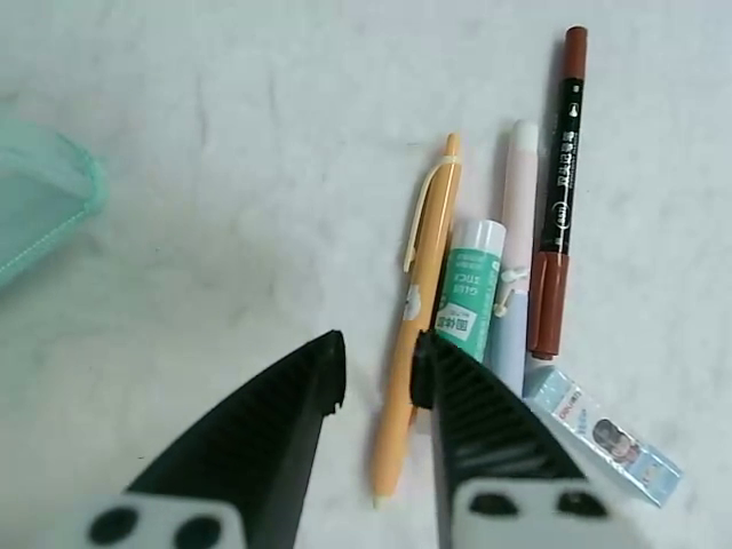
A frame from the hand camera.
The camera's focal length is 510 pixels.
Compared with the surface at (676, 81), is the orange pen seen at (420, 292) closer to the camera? Yes.
